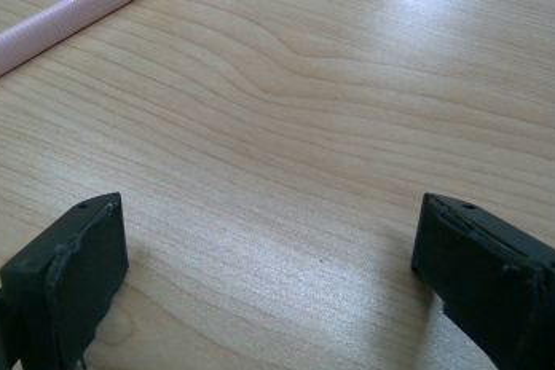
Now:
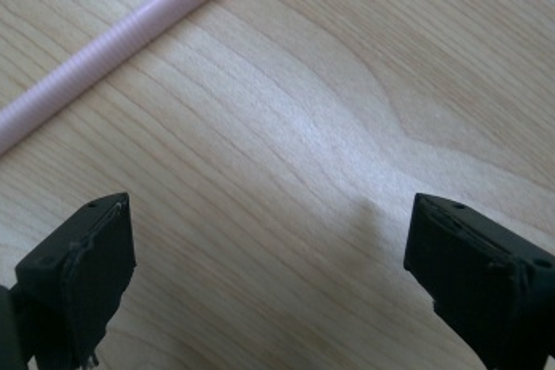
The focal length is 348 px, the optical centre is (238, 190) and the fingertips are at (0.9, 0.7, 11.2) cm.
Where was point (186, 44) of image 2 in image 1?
[115, 29]
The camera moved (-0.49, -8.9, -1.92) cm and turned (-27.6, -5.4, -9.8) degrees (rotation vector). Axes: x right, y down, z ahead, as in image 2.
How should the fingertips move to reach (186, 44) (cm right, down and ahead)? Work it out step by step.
Match in image 1: (115, 29)
Lens distortion: small
With the camera's turn undone = (115, 29) rotated by (27.6, 5.4, 9.8) degrees = (161, -279)
Parallax in y = -279 - 44 = -323 px
Pixels from centre = -279 - 190 = -469 px
Depth = (focal length * move down - pixels from centre * move ahead) / parallax = (348 * (-8.9) - (-469) * (-1.92)) / (-323) = (-3097.2 - 900.48) / (-323) = -3997.68 / (-323) = 12.4 cm
Right of the camera = (x - centre x) * depth / focal length = (186 - 238) * 12.4 / 348 = -1.9 cm
Down from the camera = (y - centre y) * depth / focal length = (44 - 190) * 12.4 / 348 = -5.2 cm
Offset = (right, down, depth) - fingertips = (-1.9, -5.2, 12.4) - (0.9, 0.7, 11.2) = (-2.8, -5.9, 1.2) cm
Between the fingers? no
